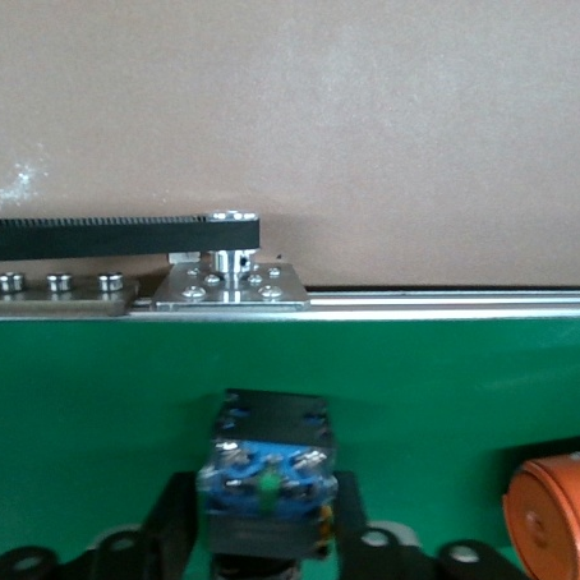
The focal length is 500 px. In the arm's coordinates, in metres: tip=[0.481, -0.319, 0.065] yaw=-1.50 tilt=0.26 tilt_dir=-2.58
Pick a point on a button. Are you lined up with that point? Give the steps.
Button: at (266, 480)
Spot straight below the gripper: (264, 499)
Error right in the picture: about 0.001 m
Error up in the picture: about 0.026 m
Picture right, in the arm's axes = (cos(yaw), sin(yaw)) = (cos(-1.50), sin(-1.50)) = (0.071, -0.997)
Picture up, in the arm's axes = (-sin(yaw), cos(yaw)) = (0.997, 0.071)
Move = error right * picture right + error up * picture up = 0.001 * (0.071, -0.997) + 0.026 * (0.997, 0.071) = (0.026, 0.001) m
Goal = tip + move = (0.481, -0.319) + (0.026, 0.001) = (0.507, -0.318) m
Length of the move = sqrt(0.026^2 + 0.001^2) = 0.026 m
Lined up (within 0.02 m)? 0.026 >= 0.02, so no
